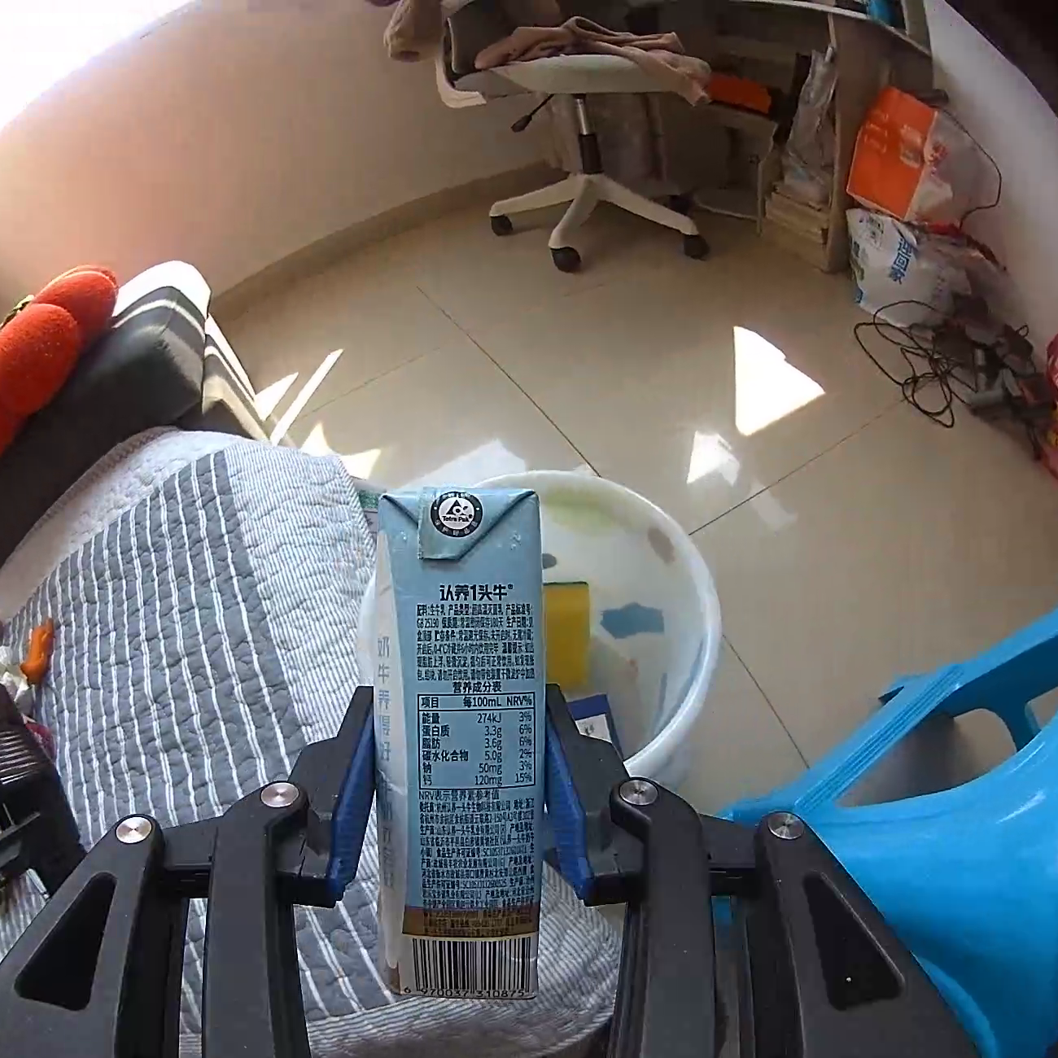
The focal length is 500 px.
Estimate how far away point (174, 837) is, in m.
0.07
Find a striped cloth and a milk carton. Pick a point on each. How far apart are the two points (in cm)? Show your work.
Striped cloth: pixel (204, 618), depth: about 35.4 cm
Milk carton: pixel (457, 578), depth: about 10.2 cm
Gap in the image plane: about 20.0 cm
Depth gap = 35.4 - 10.2 = 25.2 cm
Total distance = sqrt(gap in the image plane^2 + depth gap^2) = sqrt(20.0^2 + 25.2^2) = 32.2 cm
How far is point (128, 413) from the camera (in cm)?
51.6
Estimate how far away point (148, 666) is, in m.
0.35
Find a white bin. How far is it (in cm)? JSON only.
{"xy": [657, 622], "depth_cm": 31.1}
